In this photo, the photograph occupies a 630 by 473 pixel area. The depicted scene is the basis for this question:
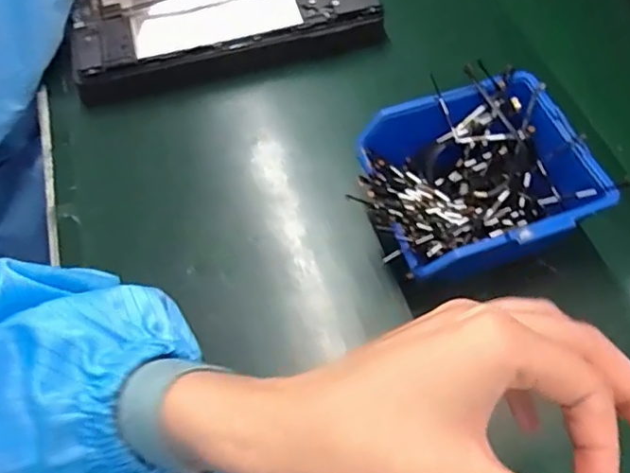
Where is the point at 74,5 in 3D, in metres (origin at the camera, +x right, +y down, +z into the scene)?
(-0.196, -0.190, 0.496)

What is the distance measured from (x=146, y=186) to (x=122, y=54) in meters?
0.112

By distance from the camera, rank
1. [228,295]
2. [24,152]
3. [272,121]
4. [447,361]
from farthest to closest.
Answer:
1. [24,152]
2. [272,121]
3. [228,295]
4. [447,361]

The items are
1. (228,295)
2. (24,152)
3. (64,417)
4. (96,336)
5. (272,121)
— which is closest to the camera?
(64,417)

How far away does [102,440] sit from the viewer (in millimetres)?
215

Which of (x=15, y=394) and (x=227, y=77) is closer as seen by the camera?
(x=15, y=394)

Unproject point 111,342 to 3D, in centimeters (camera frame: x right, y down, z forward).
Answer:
(-7.8, 4.1, 23.1)

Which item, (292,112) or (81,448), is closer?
(81,448)

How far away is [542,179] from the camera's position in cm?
36.4

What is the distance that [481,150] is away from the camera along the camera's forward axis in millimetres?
387

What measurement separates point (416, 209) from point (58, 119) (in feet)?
0.964

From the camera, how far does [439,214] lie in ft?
1.137

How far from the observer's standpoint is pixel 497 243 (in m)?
0.310

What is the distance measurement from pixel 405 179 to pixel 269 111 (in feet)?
0.461

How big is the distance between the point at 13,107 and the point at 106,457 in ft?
1.185

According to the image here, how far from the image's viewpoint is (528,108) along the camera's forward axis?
0.368 meters

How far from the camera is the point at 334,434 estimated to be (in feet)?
0.548

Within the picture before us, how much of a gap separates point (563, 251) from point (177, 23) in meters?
0.357

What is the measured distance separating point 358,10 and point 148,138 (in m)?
0.193

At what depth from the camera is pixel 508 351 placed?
167mm

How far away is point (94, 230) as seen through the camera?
41.0cm

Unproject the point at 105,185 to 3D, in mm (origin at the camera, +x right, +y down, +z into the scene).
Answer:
(-148, -36, 428)

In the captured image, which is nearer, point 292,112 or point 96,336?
point 96,336
